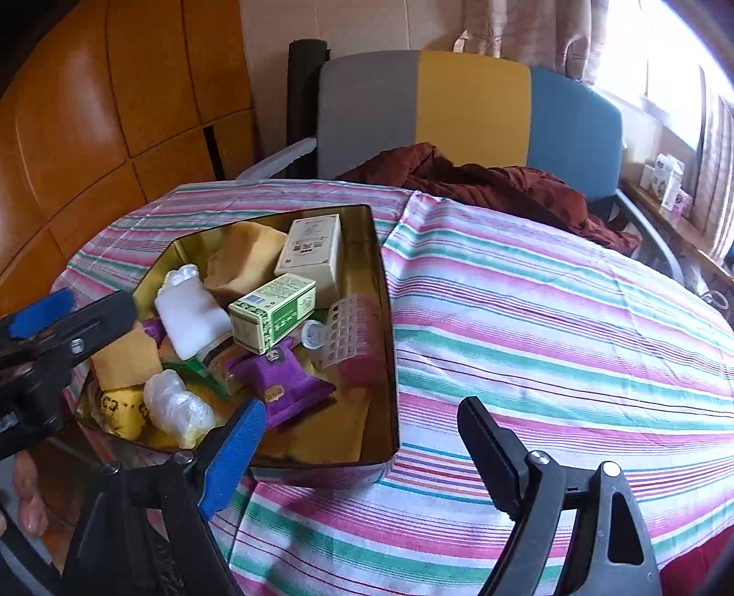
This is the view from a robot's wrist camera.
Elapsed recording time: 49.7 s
Estimate the camera's range to the spot at <343, 505>.
approx. 15.4 cm

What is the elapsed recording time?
49.7 s

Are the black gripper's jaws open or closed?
They are open

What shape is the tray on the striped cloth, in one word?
Rectangular

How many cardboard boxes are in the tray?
Two boxes

